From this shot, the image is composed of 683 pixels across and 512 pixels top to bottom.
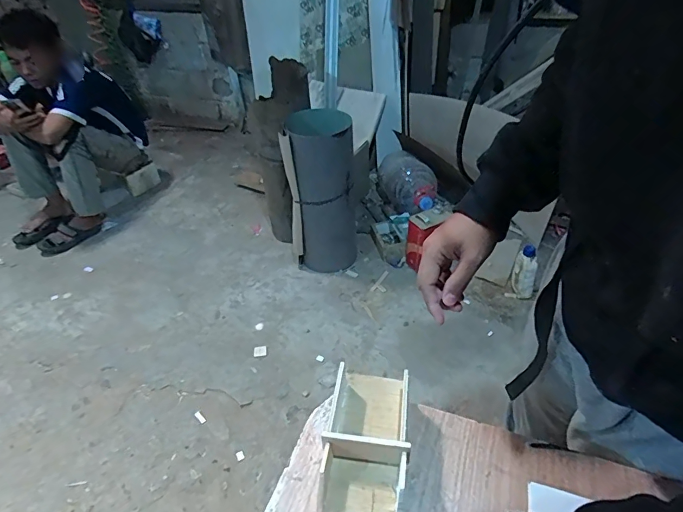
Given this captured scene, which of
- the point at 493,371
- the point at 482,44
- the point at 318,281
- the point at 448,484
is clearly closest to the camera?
the point at 448,484

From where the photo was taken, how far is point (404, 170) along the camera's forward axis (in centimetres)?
195.9

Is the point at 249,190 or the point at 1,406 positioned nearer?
the point at 1,406

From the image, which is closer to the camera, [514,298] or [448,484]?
[448,484]

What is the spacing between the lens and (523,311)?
5.278ft

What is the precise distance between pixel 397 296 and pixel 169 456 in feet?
3.17

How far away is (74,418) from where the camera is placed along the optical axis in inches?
55.23

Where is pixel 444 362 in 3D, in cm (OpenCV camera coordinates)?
(36.7, 37.6, 146.4)

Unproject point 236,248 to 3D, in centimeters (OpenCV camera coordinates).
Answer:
(-51.4, -3.8, 206.6)

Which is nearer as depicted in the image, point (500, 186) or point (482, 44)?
point (500, 186)

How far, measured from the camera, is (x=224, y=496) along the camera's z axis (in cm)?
119.3

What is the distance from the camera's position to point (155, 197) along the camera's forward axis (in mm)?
2474

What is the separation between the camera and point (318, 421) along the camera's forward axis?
20.39 inches

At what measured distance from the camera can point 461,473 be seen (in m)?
0.46

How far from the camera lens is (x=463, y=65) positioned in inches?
90.25

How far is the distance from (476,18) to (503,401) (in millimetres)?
1748

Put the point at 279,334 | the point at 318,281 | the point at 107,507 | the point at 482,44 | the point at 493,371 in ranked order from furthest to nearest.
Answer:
the point at 482,44, the point at 318,281, the point at 279,334, the point at 493,371, the point at 107,507

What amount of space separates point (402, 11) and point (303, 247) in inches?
47.55

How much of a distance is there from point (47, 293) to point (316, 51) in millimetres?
1785

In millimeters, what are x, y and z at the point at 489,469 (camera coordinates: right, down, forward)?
(166, 241, 463)

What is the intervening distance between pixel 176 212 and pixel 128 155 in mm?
399

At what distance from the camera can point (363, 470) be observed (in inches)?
17.76

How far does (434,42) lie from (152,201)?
1770 millimetres
